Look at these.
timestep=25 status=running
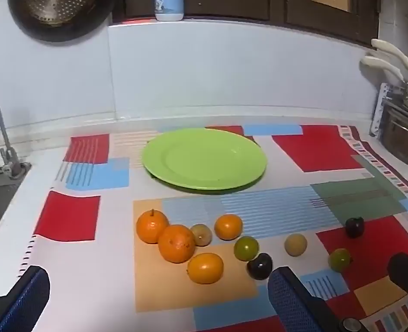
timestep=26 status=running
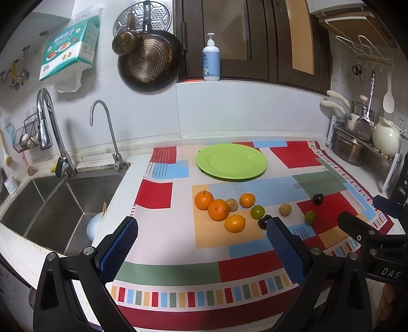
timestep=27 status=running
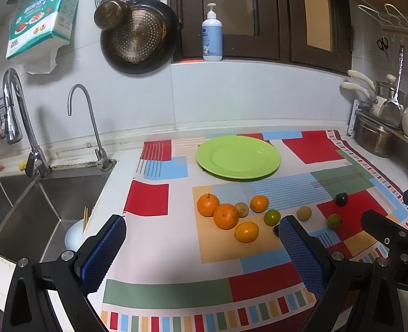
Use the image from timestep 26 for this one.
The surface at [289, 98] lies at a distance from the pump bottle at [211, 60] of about 0.34 m.
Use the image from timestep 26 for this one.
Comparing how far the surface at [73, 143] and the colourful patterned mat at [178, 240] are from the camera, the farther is the surface at [73, 143].
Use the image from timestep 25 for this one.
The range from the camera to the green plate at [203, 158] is 0.49 m.
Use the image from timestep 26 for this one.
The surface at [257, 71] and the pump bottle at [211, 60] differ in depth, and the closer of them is the pump bottle at [211, 60].
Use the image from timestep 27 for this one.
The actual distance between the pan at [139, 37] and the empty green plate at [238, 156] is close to 0.41 m.
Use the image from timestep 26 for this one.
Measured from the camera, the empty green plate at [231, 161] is 0.48 m away.
